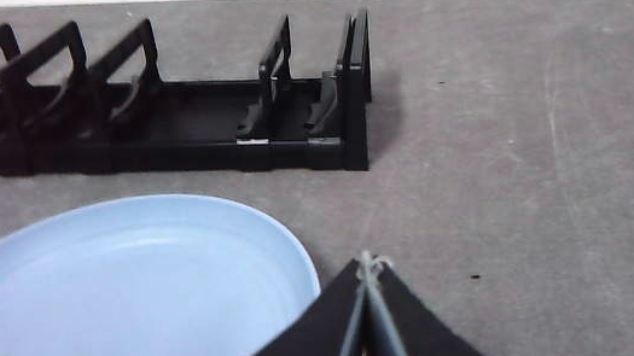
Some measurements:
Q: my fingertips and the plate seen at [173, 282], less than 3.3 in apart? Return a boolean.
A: false
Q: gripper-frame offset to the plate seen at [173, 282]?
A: left by 4.3 in, down by 3.7 in and forward by 5.9 in
